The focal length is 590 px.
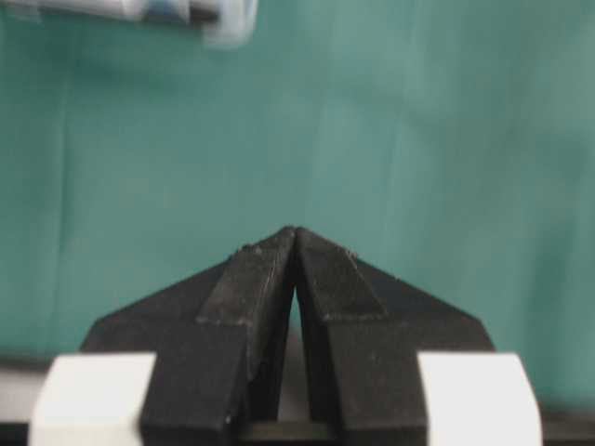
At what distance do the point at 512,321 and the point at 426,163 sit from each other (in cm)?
15.3

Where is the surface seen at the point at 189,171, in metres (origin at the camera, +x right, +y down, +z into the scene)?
(-0.073, -0.035, 0.439)

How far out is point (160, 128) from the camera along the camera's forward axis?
434 mm

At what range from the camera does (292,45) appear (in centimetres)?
44.1

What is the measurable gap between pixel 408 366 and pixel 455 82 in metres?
0.41

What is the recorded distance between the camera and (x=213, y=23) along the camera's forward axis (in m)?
0.43

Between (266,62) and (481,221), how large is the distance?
0.689ft

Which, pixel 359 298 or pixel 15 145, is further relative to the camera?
pixel 15 145

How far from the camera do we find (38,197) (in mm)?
439

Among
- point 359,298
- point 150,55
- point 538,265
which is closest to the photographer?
point 359,298

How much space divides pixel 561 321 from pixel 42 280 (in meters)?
0.42

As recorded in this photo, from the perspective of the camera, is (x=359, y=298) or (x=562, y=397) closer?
(x=359, y=298)

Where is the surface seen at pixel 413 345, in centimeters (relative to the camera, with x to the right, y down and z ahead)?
(1.9, 1.9, 8.8)

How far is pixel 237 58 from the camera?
1.433 ft

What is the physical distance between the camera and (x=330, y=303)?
0.10 meters

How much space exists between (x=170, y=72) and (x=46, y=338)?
8.82 inches

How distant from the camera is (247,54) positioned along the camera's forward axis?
0.44 m

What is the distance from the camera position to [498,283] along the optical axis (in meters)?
0.48

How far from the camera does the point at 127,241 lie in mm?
445

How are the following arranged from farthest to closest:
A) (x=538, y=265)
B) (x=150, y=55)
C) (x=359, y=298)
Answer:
1. (x=538, y=265)
2. (x=150, y=55)
3. (x=359, y=298)

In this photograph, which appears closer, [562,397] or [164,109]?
[164,109]

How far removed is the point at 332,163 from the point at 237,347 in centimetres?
37.0

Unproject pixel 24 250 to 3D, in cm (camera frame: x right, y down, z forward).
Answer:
(-19.8, 2.4, 44.4)
